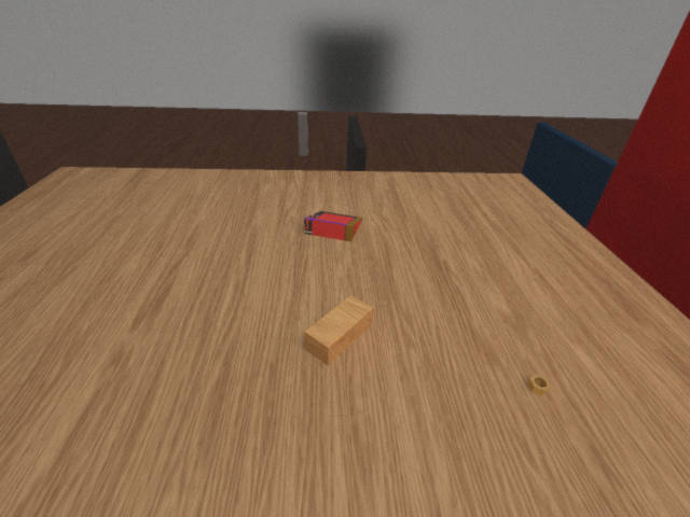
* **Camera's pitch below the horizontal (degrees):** 35
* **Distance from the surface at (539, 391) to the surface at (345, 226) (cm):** 25.4
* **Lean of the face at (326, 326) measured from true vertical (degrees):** 90
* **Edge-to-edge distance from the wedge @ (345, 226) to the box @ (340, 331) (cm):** 12.2
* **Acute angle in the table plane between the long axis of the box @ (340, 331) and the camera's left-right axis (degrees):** 51
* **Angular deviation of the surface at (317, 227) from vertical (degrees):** 0
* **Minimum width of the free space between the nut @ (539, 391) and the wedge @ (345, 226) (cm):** 23.7
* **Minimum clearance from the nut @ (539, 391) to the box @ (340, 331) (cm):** 13.0
